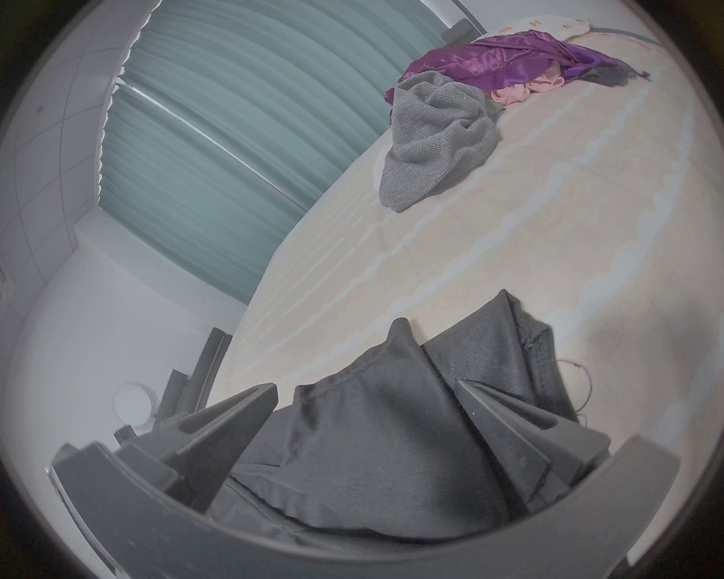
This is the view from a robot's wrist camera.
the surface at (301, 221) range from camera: 1.177 meters.
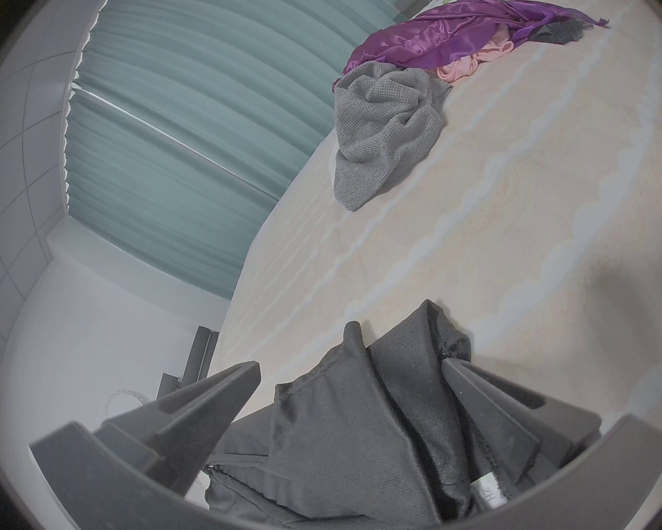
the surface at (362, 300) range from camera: 0.179 meters.
